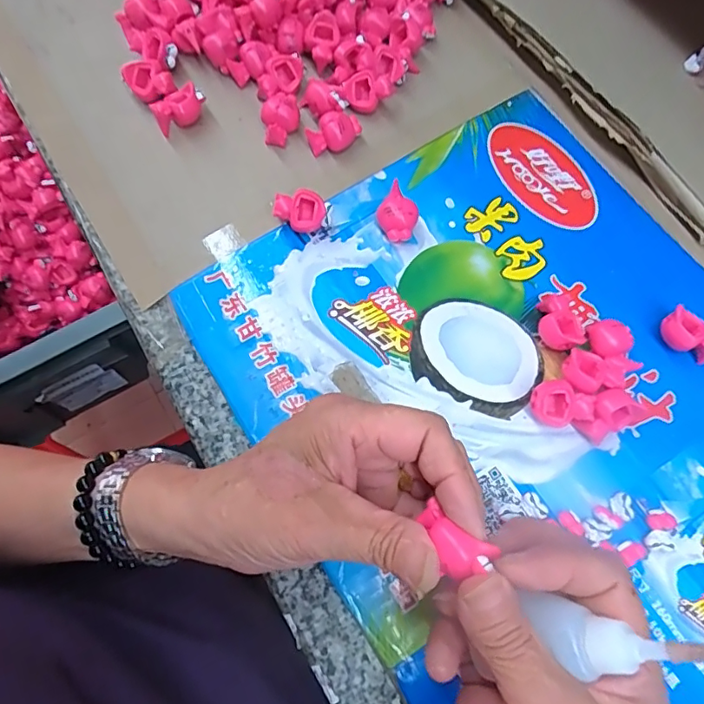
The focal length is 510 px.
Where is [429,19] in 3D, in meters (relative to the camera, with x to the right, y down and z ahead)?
(0.057, -0.246, 0.375)

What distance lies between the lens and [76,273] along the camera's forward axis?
1.565 feet

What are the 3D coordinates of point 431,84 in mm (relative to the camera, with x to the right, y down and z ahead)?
(59, -197, 373)

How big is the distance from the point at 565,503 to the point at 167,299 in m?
0.264

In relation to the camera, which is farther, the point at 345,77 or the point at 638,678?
the point at 345,77

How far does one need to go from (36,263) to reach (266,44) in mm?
279

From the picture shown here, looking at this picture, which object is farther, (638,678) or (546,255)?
(546,255)

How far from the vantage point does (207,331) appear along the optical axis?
310 mm

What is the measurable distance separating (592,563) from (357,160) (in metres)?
0.280

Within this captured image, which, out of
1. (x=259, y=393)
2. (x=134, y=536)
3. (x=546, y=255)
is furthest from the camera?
(x=546, y=255)

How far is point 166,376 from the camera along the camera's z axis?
30.9 centimetres

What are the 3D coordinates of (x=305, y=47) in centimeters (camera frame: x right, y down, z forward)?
(-3.4, -21.8, 36.2)

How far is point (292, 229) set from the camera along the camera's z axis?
32.3 cm

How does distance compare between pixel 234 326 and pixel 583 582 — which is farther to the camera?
pixel 234 326

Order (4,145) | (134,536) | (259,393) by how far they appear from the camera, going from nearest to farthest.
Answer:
1. (134,536)
2. (259,393)
3. (4,145)

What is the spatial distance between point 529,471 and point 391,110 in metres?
0.261

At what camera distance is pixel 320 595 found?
10.66 inches

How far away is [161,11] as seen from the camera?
36.0 centimetres

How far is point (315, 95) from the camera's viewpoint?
34.2 cm

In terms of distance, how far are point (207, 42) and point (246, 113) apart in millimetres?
52

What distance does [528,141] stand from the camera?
0.356 metres

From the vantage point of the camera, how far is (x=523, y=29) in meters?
0.368

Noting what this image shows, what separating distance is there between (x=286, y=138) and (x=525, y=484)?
0.883 ft
